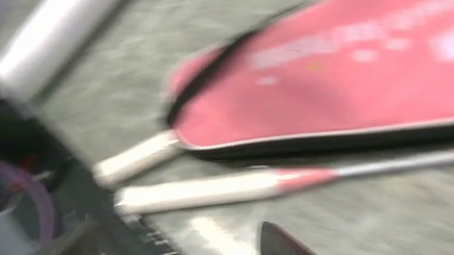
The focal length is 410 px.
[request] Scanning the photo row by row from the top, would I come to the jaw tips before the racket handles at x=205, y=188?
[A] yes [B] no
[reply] B
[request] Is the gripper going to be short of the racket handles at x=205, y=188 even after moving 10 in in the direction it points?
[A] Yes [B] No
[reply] B
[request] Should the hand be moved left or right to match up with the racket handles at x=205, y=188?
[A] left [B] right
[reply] B
